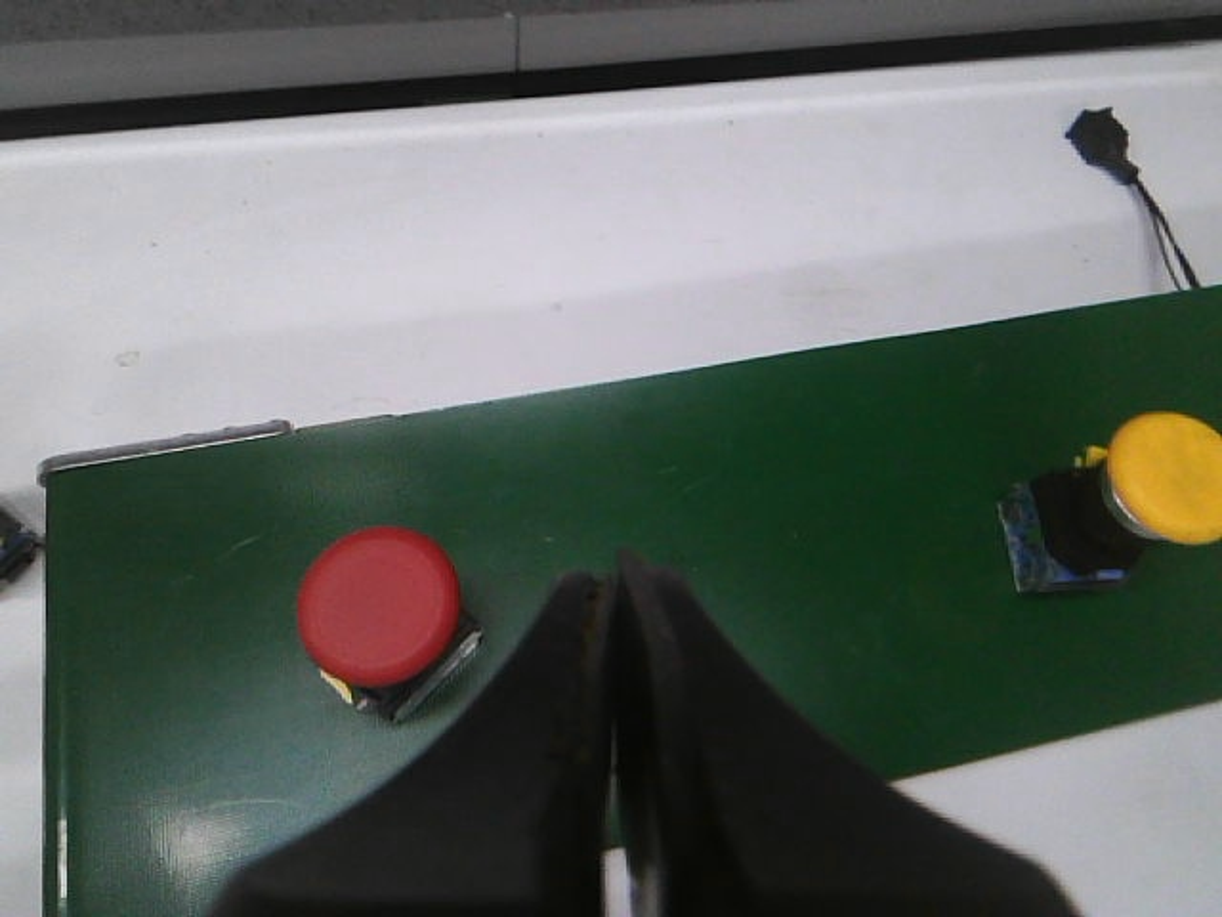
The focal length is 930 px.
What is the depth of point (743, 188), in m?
0.449
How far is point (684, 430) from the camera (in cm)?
32.6
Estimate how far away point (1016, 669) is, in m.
0.304
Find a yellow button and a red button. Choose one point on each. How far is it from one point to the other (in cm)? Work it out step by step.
Yellow button: at (1165, 457), depth ~ 26.5 cm
Red button: at (379, 600), depth ~ 23.9 cm
Gap in the image plane ~ 21.8 cm
Depth gap = 26.5 - 23.9 = 2.6 cm
Distance = sqrt(gap in the image plane**2 + depth gap**2) = sqrt(21.8**2 + 2.6**2) = 22.0 cm
